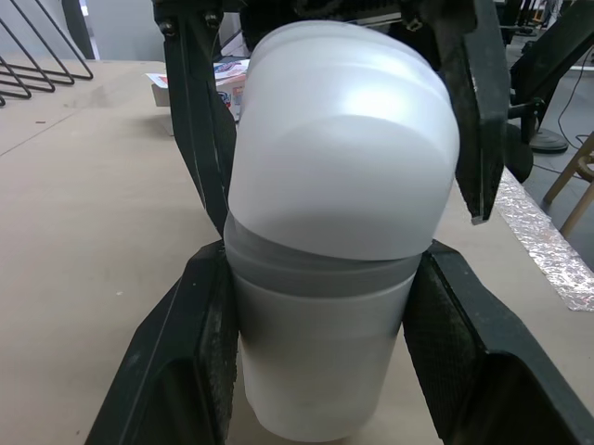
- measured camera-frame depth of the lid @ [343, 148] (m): 0.060
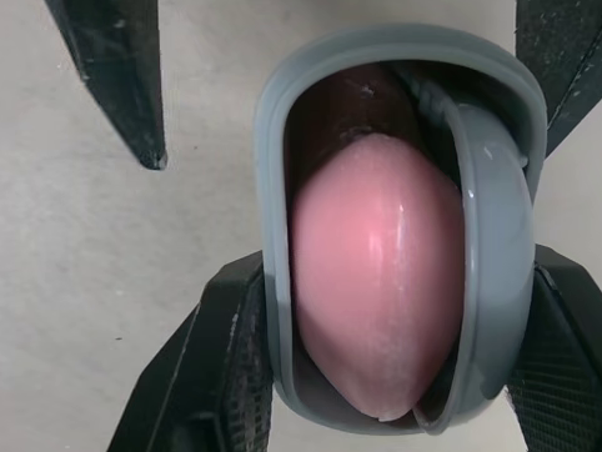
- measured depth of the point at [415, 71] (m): 0.074
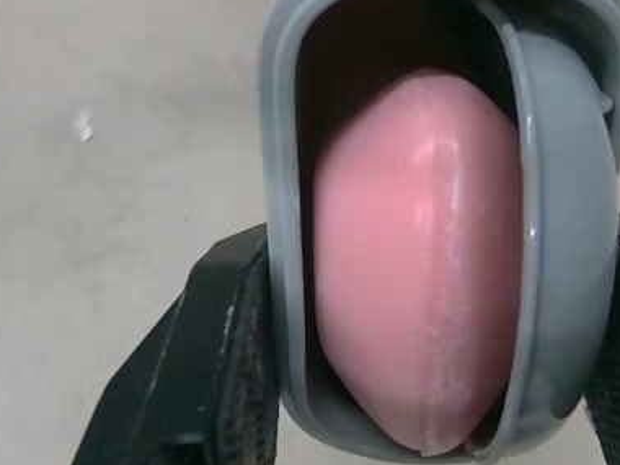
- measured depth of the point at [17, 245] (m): 0.167
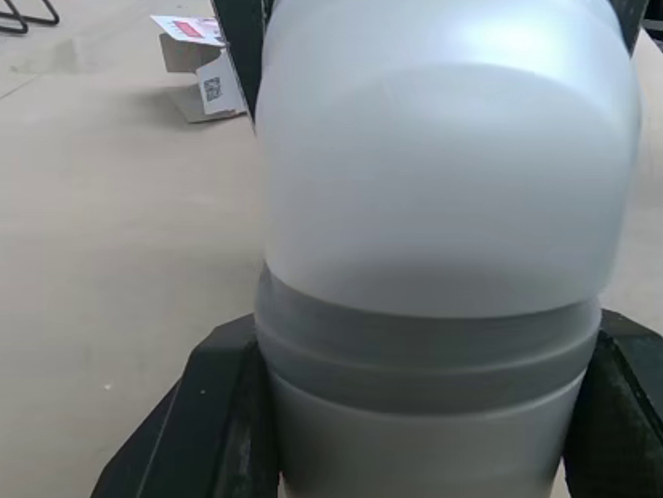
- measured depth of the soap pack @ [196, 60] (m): 0.322
